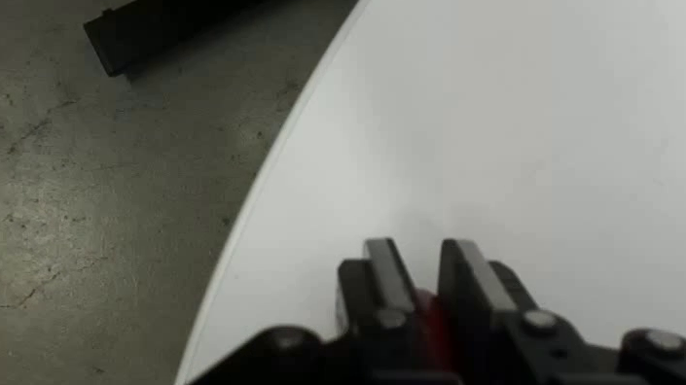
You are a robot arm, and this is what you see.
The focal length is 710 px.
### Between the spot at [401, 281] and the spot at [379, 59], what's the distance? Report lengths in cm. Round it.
8 centimeters

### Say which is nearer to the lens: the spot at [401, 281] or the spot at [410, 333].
The nearer one is the spot at [410, 333].

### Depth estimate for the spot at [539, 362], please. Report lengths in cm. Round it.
Depth: 12 centimeters.

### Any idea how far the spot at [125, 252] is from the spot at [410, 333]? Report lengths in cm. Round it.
roughly 83 centimeters

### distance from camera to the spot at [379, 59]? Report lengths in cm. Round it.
21 centimeters.

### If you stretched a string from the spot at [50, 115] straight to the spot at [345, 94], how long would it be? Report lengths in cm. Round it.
They're about 78 centimeters apart.

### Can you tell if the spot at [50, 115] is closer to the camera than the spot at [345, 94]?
No

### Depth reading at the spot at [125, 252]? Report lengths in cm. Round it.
90 centimeters, roughly.

